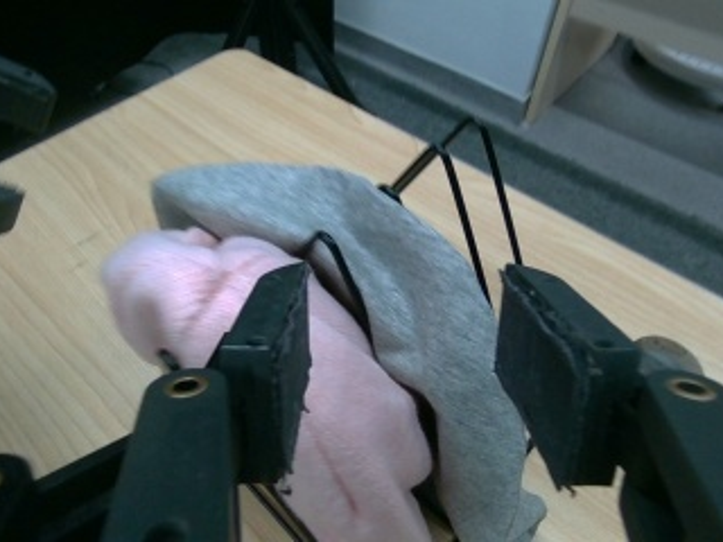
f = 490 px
The grey cloth at (416, 281) closer than 10 cm to the lens? True or false? false
From where this photo was taken, how far away is the point at (353, 495)? 14.4 cm
How far from the camera would you say the point at (369, 357) is? 16.3 cm
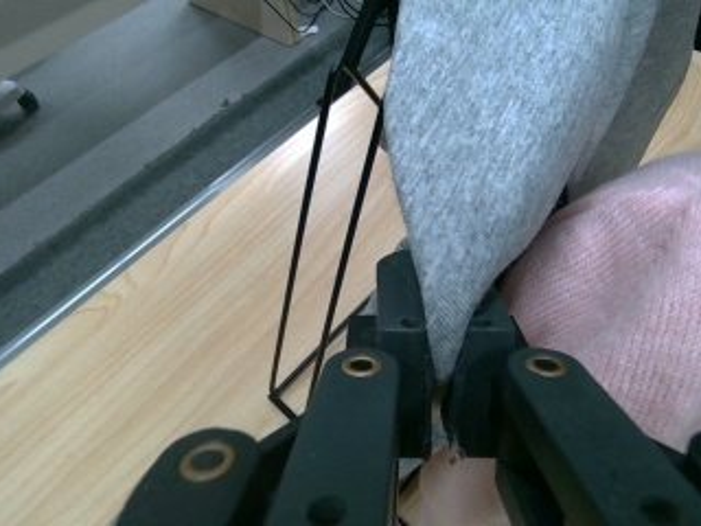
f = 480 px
The pink knit hat at (669, 286) closer than 6 cm to the lens? True or false? false
From where this photo was taken, how far away is the grey fabric at (504, 141)? 8.0 cm
How far from the camera would you say the point at (112, 79) is? 156.5 cm
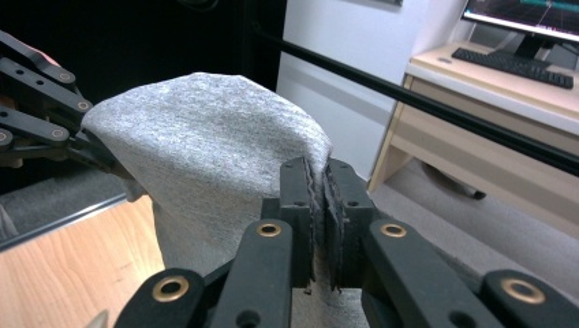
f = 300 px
The point at (452, 26) closer than 300 cm to the lens? True or false? true
From where this photo was taken, how far away is the grey hat at (205, 157)? 12.2 cm
How far from the camera would you say the point at (553, 283) is? 126.4 cm
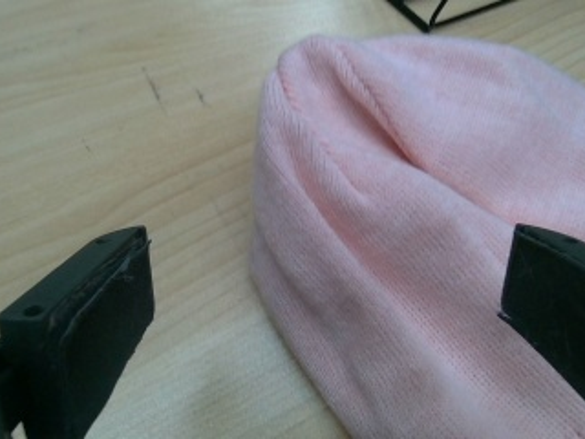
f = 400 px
The point at (255, 253) closer than 40 cm to the lens? True or false? true
From where this photo was taken, how far away is the pink hat at (446, 227)? 12.3 cm
How far from the camera would you say the point at (152, 130) is? 20.1 cm
